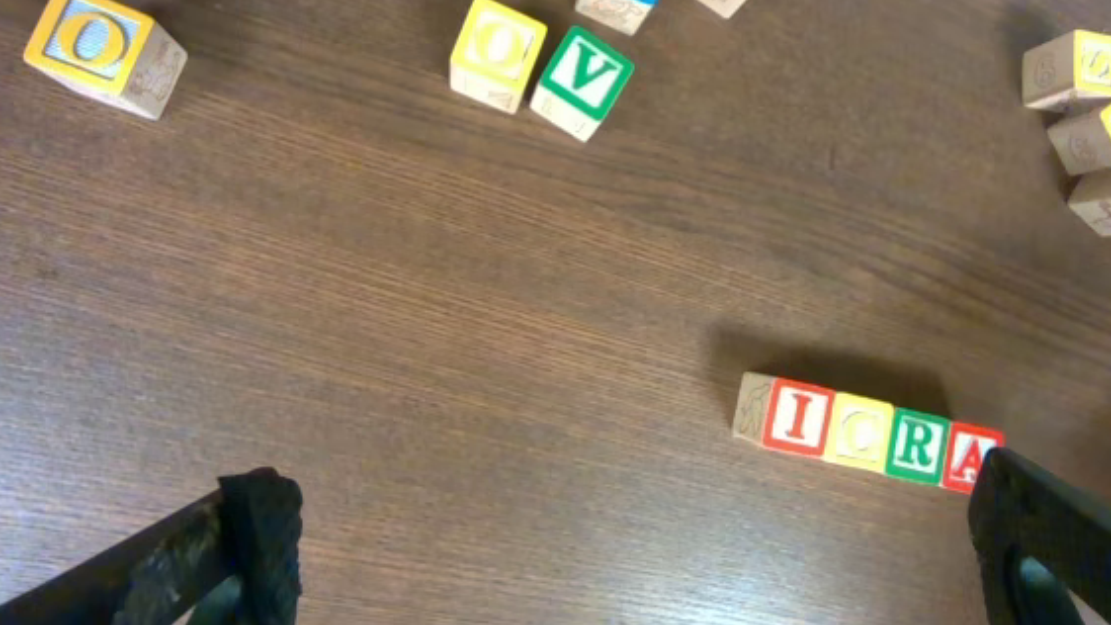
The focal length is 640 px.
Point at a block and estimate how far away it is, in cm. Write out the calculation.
Pixel: (97, 46)
Opposite edges: (87, 95), (126, 8)
Size in pixels = sqrt((126 - 87)^2 + (95 - 8)^2) = 95 px
True size: about 3.3 cm
Depth = focal length * true size / size in pixels = 640 * 3.3 / 95 = 22.2 cm
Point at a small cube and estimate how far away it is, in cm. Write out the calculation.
Pixel: (1074, 66)
Opposite edges: (1072, 32), (1072, 101)
Size in pixels = 101 - 32 = 69 px
True size: about 3.5 cm
Depth = focal length * true size / size in pixels = 640 * 3.5 / 69 = 32.5 cm
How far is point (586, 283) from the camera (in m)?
0.283
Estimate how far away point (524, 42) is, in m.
0.252
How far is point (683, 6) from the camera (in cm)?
30.3
